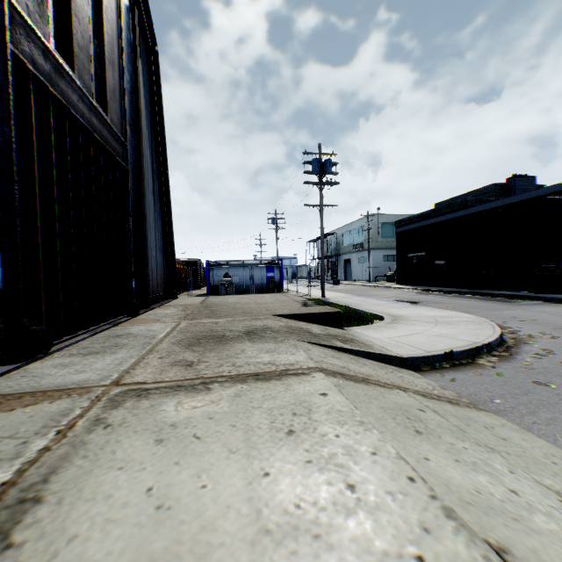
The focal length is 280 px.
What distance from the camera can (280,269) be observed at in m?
26.2

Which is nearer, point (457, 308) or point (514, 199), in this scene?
point (457, 308)

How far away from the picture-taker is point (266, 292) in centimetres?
2458

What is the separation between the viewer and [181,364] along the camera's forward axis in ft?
11.9

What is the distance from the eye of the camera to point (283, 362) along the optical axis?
11.8 ft

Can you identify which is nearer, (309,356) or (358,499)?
(358,499)

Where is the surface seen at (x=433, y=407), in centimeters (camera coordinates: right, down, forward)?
(163, 136, 301)

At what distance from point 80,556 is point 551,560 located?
1.94 meters

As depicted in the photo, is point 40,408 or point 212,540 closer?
point 212,540

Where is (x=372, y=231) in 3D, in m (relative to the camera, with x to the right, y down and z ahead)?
(13.51, -7.31, 41.38)

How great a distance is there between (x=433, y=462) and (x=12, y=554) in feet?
7.04

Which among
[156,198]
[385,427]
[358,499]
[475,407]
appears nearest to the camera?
[358,499]

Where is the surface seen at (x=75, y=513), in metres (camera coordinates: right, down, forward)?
(-1.00, 1.13, 1.37)

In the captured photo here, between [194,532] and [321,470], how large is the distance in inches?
28.4

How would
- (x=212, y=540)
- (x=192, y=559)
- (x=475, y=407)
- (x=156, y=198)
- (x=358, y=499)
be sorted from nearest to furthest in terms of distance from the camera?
(x=192, y=559), (x=212, y=540), (x=358, y=499), (x=475, y=407), (x=156, y=198)

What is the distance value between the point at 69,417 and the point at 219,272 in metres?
22.9

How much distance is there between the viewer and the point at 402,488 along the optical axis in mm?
1462

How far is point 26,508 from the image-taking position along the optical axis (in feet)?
4.60

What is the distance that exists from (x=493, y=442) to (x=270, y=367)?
2224mm

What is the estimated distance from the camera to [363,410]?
7.61 feet

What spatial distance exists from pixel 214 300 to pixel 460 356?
31.9 feet

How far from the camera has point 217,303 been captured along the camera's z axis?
1149cm

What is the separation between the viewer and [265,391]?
273 cm
